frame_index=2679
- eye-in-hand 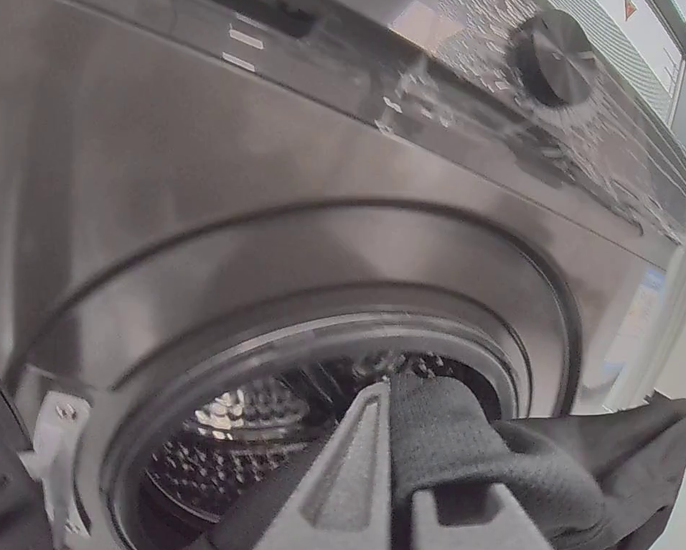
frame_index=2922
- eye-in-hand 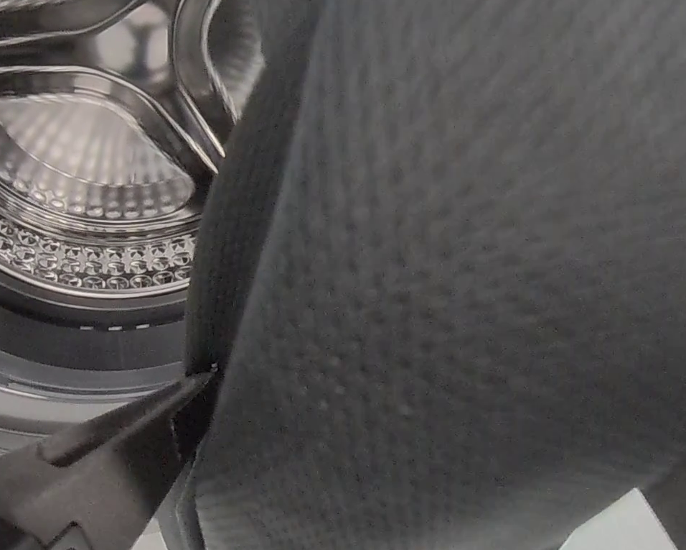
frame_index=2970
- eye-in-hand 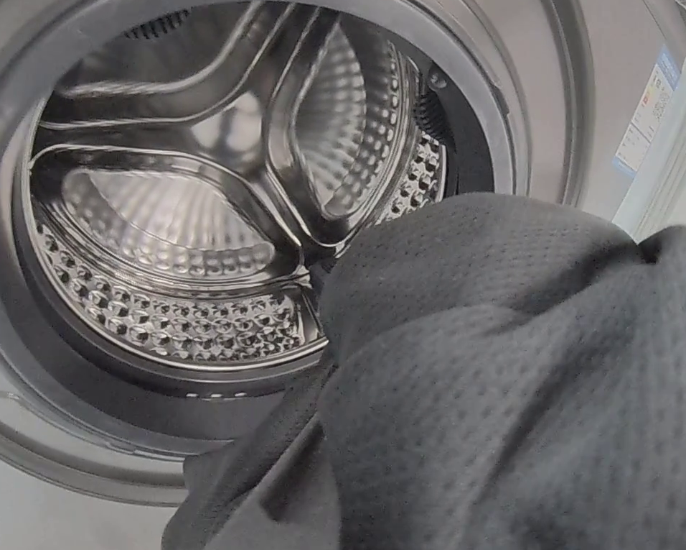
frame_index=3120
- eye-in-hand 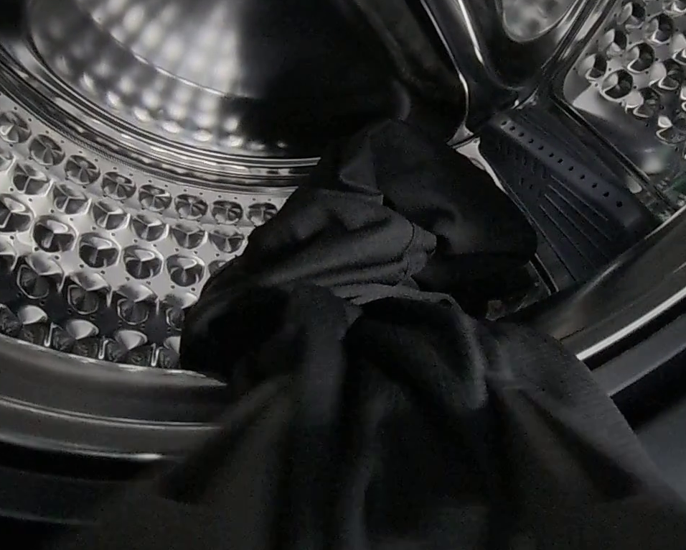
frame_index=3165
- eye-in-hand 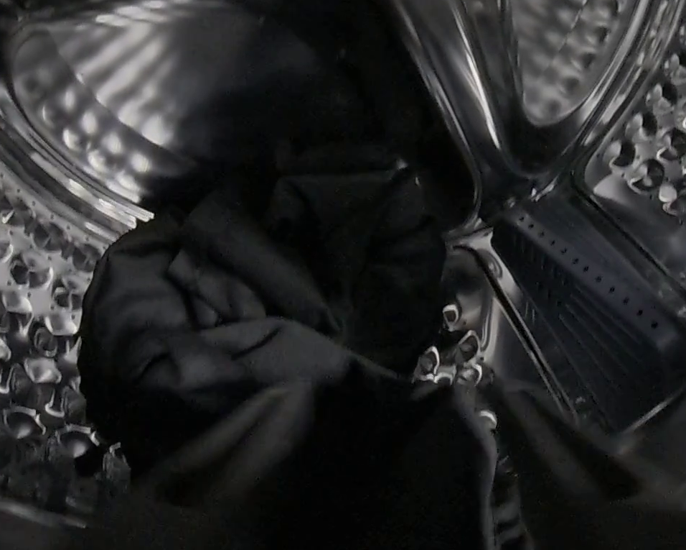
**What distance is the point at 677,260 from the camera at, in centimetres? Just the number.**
18.0

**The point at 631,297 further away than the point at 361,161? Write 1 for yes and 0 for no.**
0

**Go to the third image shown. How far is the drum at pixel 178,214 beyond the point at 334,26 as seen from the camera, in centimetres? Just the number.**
8.3

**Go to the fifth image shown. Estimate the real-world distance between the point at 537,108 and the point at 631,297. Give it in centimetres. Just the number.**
15.0

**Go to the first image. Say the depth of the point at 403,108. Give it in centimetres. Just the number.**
15.4

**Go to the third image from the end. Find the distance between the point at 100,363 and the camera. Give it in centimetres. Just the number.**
24.7

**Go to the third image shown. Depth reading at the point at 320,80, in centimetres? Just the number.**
42.1

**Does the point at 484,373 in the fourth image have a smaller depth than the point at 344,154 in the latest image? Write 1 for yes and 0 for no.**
1

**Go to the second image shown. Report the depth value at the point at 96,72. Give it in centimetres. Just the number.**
31.7

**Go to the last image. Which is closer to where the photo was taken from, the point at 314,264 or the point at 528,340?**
point at 314,264

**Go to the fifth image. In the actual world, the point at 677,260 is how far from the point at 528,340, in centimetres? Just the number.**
11.0

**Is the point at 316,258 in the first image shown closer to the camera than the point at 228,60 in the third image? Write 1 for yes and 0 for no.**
1

